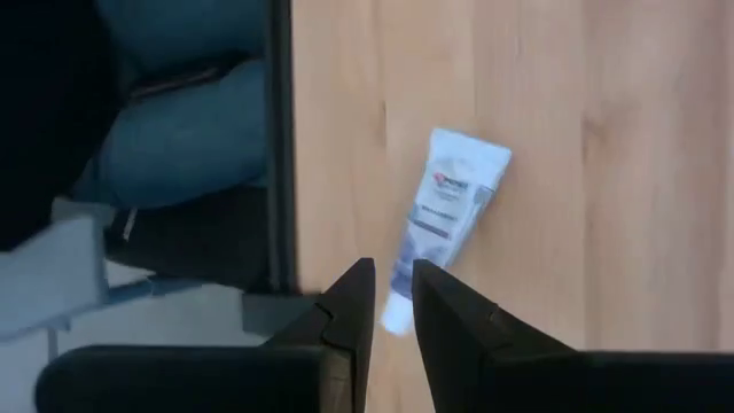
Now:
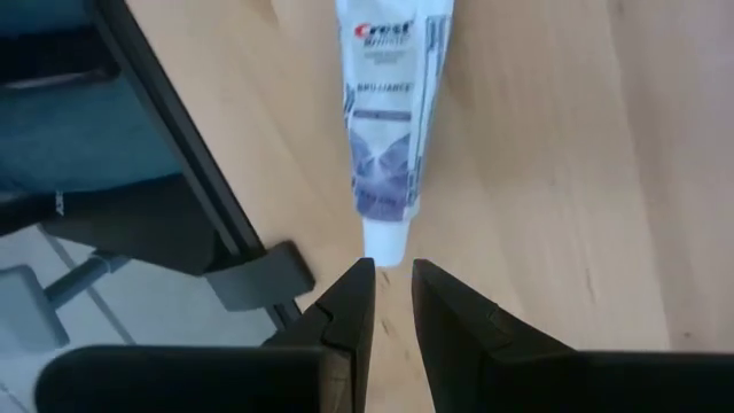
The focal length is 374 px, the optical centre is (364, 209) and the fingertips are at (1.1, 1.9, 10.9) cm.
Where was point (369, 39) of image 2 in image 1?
[441, 183]
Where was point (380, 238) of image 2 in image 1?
[399, 308]
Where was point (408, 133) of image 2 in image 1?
[444, 246]
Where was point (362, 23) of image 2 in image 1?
[440, 173]
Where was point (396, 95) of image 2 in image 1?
[444, 220]
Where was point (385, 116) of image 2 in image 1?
[433, 230]
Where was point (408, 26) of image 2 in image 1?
[467, 186]
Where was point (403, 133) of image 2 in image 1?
[440, 244]
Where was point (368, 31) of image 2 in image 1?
[442, 179]
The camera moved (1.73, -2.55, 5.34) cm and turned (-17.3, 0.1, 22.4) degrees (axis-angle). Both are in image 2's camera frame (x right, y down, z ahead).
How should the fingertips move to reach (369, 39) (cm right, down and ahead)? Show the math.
Match in image 1: (441, 183)
Lens distortion: small
With the camera's turn undone = (441, 183) rotated by (17.3, -0.1, -22.4) degrees = (406, 36)
Shift in x = 406 − 369 = 37 px
Pixels from centre = 406 − 364 = 42 px
Depth = (focal length × move right − pixels from centre × move ahead) / shift = (374 × 1.73 − 42 × 5.34) / 37 = (647.02 − 224.28) / 37 = 422.74 / 37 = 11.4 cm
Right of the camera = (x − centre x) × depth / focal length = (369 − 364) × 11.4 / 374 = 0.2 cm
Down from the camera = (y − centre y) × depth / focal length = (39 − 209) × 11.4 / 374 = -5.2 cm
Offset = (right, down, depth) − fingertips = (0.2, -5.2, 11.4) − (1.1, 1.9, 10.9) = (-0.9, -7.1, 0.5) cm
Between the fingers? no
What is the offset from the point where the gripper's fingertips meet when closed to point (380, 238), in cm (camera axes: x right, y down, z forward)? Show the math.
Match in image 1: (399, 308)
Lens distortion: small
With the camera's turn undone = (399, 308) rotated by (17.3, -0.1, -22.4) degrees = (410, 176)
Shift in y = 176 − 238 = -62 px
Pixels from centre = 176 − 209 = -33 px
Depth = (focal length × move down − pixels from centre × move ahead) / shift = (374 × (-2.55) − (-33) × 5.34) / (-62) = (-953.7 − (-176.22)) / (-62) = -777.48 / (-62) = 12.5 cm
Right of the camera = (x − centre x) × depth / focal length = (380 − 364) × 12.5 / 374 = 0.5 cm
Down from the camera = (y − centre y) × depth / focal length = (238 − 209) × 12.5 / 374 = 1.0 cm
Offset = (right, down, depth) − fingertips = (0.5, 1.0, 12.5) − (1.1, 1.9, 10.9) = (-0.6, -0.9, 1.6) cm
Between the fingers? no
